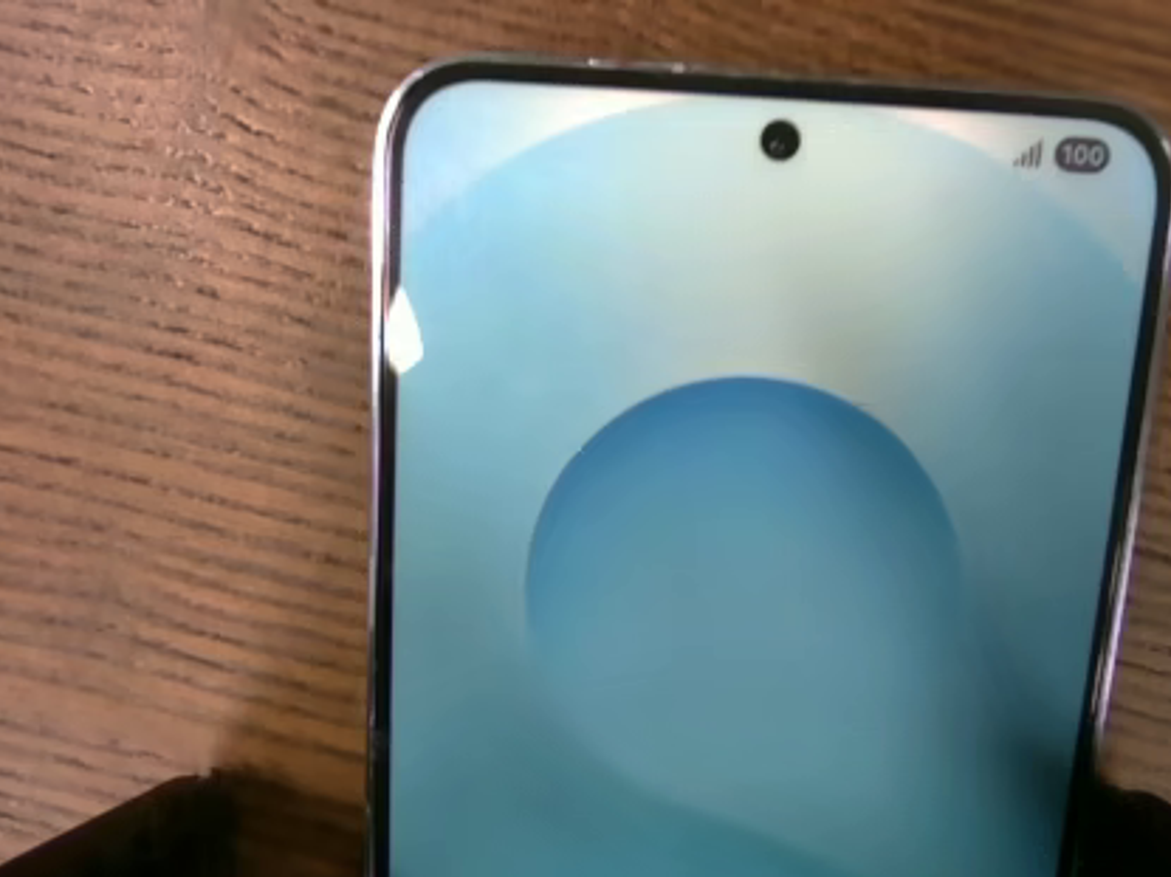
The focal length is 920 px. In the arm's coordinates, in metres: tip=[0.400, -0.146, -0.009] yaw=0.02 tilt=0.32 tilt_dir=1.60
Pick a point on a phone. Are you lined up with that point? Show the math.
Phone: at (754, 565)
Going straight down, the gripper lands at: (663, 834)
Offset right in the image ≈ 0.009 m
Offset up in the image ≈ 0.030 m
Image right, in the arm's axes = (cos(yaw), sin(yaw)) = (cos(0.02), sin(0.02)) = (1.000, 0.020)
Image up, in the arm's axes = (-sin(yaw), cos(yaw)) = (-0.020, 1.000)
Move = offset right · image right + offset up · image up = 0.009 · (1.000, 0.020) + 0.030 · (-0.020, 1.000) = (0.008, 0.030) m
Target = tip + move = (0.400, -0.146) + (0.008, 0.030) = (0.408, -0.116) m
Distance to move = √(0.008² + 0.030²) = 0.031 m
Lined up (within 0.02 m)? 0.031 ≥ 0.02, so no
